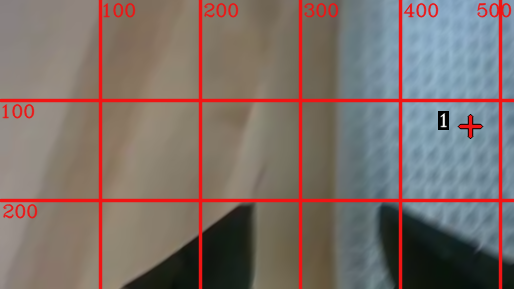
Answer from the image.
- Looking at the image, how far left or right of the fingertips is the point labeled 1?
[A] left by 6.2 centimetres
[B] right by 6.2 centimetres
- B
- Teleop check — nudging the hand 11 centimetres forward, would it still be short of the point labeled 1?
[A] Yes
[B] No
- B
